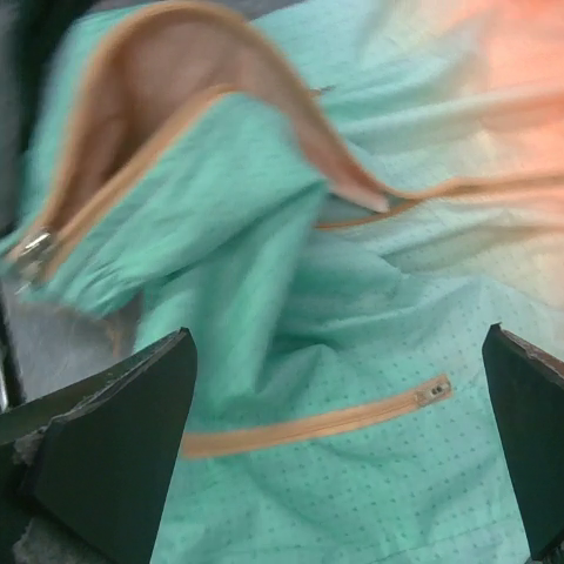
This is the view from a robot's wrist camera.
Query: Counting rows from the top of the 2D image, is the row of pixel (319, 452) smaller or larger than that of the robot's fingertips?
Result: Larger
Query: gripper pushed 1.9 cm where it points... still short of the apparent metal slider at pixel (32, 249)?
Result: Yes
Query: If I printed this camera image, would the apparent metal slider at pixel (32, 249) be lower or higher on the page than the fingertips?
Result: Higher
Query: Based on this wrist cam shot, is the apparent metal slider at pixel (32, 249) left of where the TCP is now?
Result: Yes
